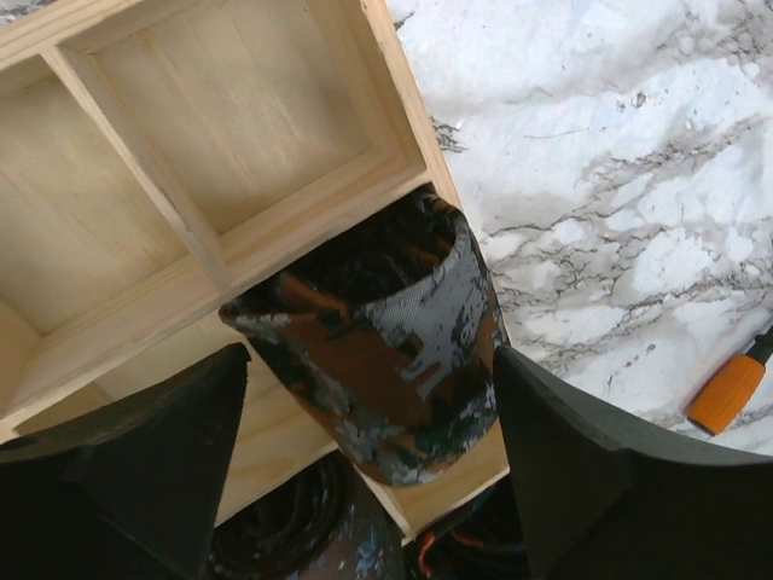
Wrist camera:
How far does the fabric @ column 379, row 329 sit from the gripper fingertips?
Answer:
0.034 meters.
